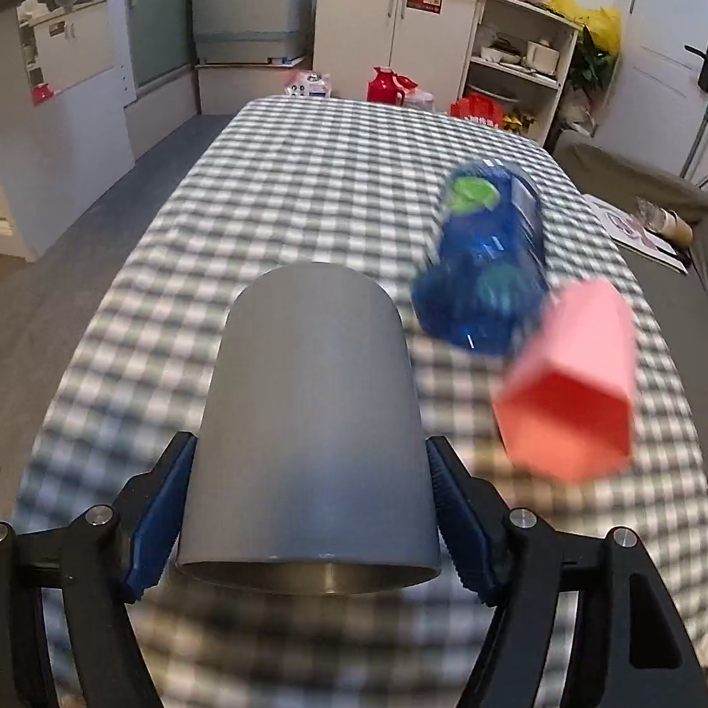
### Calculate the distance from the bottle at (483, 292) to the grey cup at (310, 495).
The distance of the bottle at (483, 292) from the grey cup at (310, 495) is about 10.6 cm.

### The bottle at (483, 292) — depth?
Measured from the camera, the bottle at (483, 292) is 14.0 cm away.

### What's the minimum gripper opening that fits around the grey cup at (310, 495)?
The grey cup at (310, 495) has a width of 6.0 cm.

